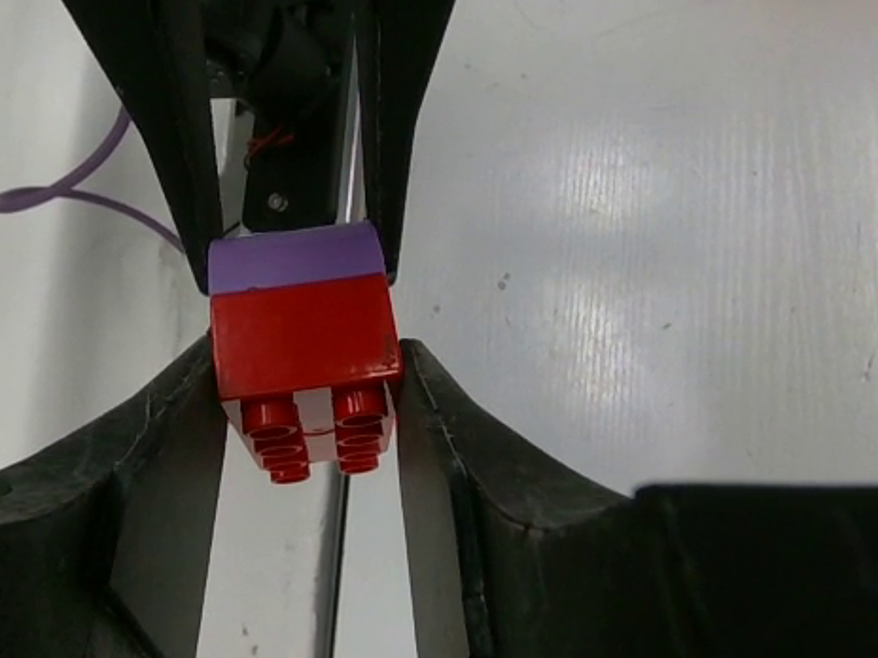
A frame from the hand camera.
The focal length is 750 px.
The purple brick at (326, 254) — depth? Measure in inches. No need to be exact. Somewhere near 5 inches.
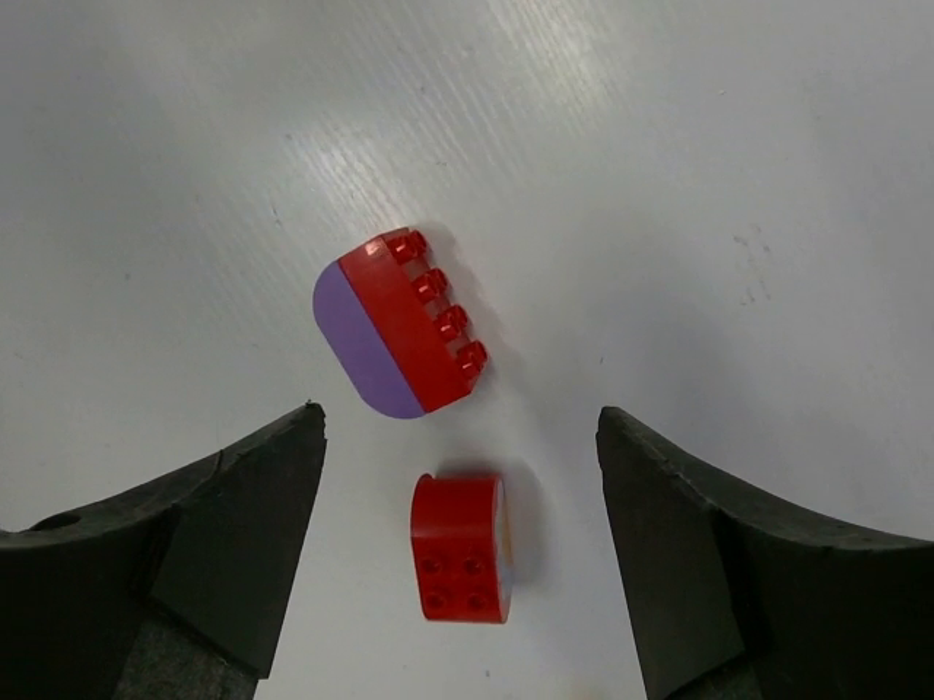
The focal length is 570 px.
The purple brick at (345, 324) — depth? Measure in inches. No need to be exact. Somewhere near 8 inches.
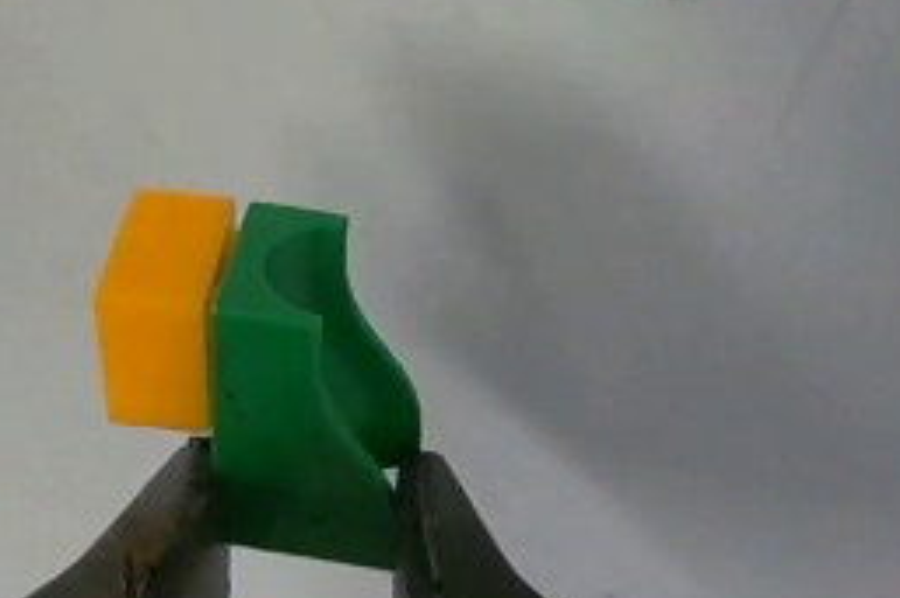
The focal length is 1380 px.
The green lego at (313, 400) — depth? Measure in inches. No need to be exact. Somewhere near 5 inches.
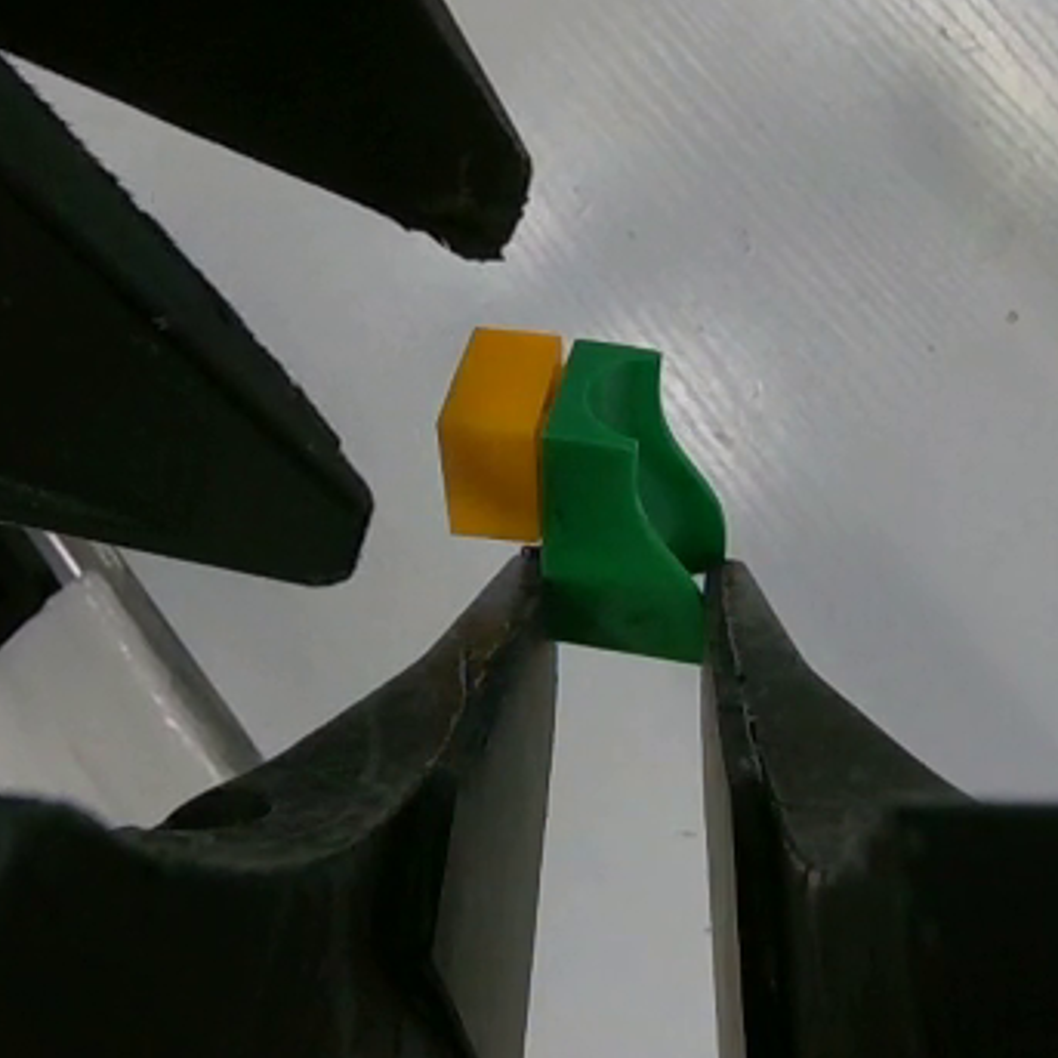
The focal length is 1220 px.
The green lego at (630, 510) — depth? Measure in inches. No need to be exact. Somewhere near 5 inches.
